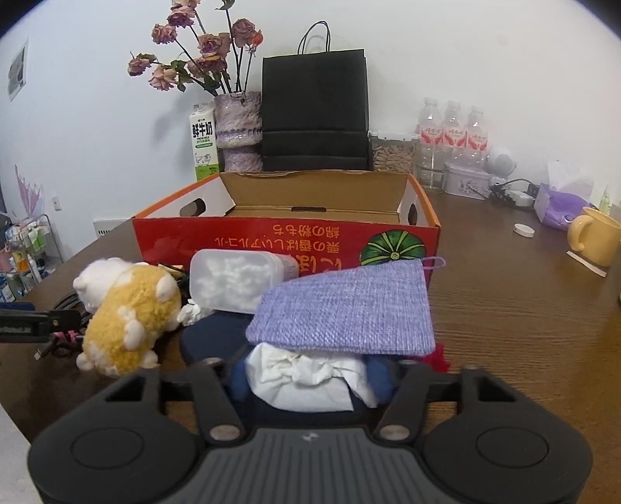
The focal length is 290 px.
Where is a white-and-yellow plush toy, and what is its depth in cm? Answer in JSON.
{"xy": [134, 301], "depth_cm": 18.7}
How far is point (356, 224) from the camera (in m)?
0.23
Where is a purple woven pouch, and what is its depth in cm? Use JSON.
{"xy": [365, 308], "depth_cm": 16.1}
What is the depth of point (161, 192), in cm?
92.5
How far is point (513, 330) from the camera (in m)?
0.21
